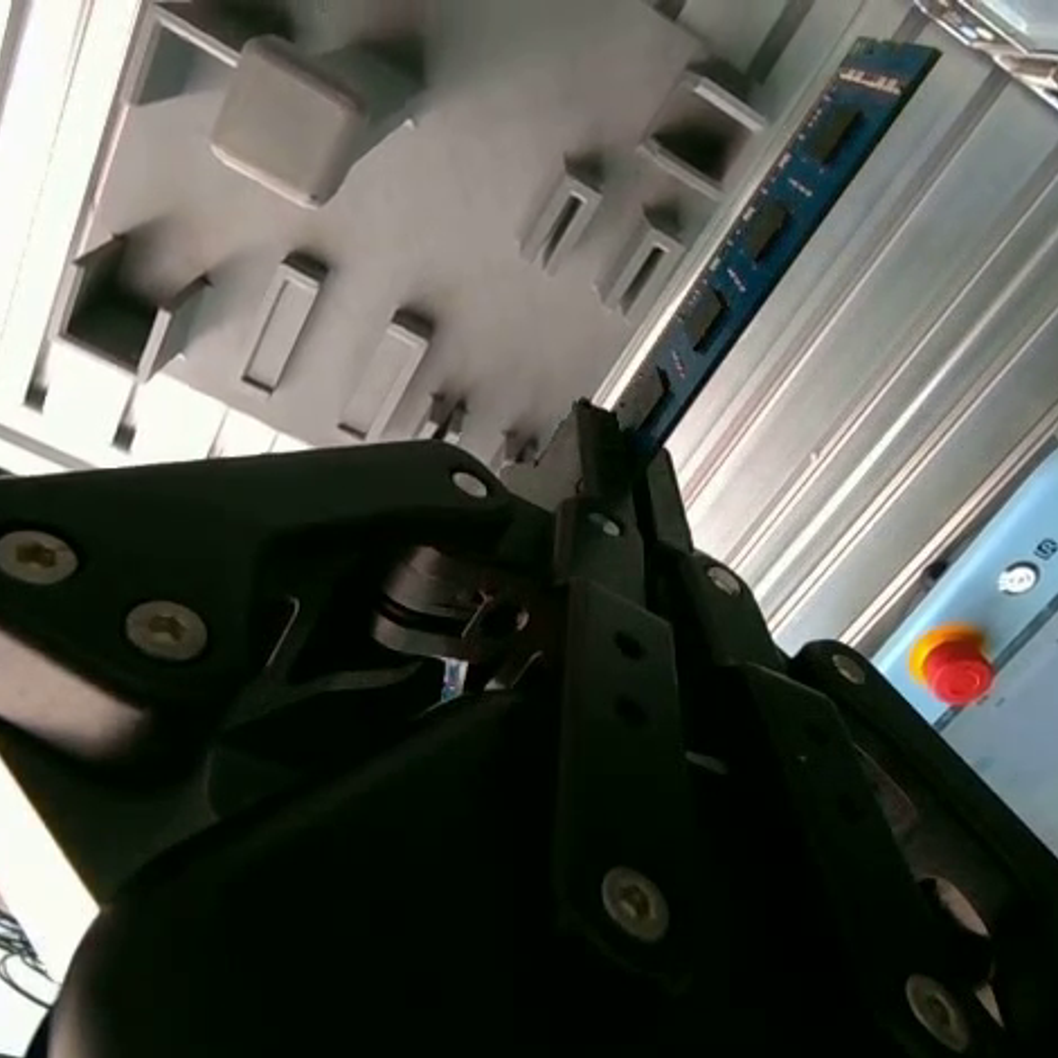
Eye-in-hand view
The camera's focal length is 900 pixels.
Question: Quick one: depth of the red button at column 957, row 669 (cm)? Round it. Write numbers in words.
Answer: forty centimetres

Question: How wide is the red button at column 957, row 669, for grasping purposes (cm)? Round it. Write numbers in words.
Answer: three centimetres

